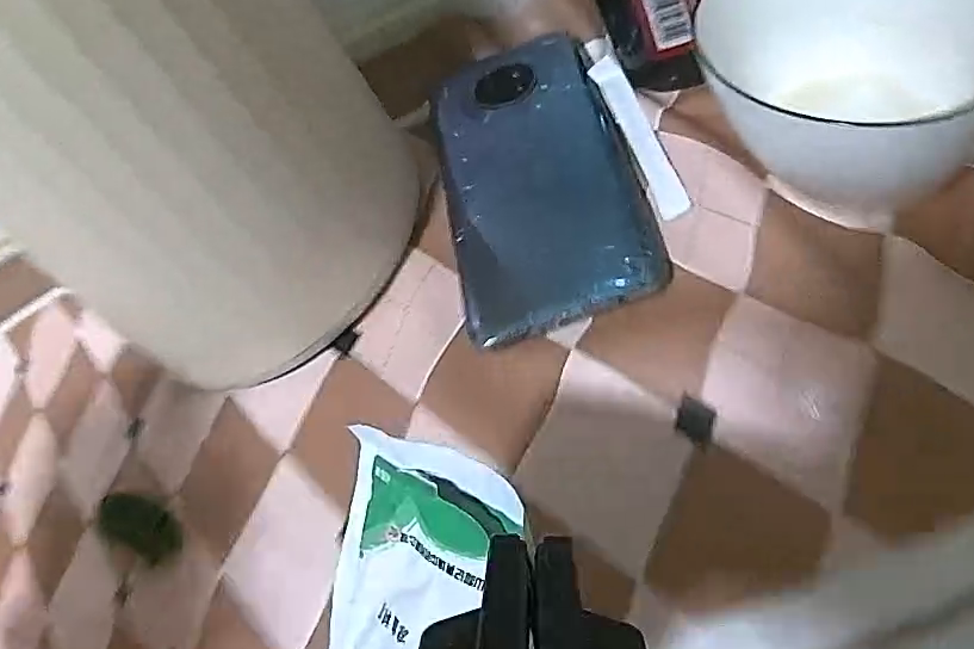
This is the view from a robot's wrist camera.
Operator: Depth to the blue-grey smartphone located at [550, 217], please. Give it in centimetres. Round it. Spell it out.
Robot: twenty-eight centimetres
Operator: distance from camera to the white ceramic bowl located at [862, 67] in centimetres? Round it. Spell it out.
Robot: twenty-six centimetres
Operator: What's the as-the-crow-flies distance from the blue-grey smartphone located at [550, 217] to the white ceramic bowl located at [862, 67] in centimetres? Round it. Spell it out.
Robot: fourteen centimetres
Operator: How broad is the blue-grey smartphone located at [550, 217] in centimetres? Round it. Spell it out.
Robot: eight centimetres
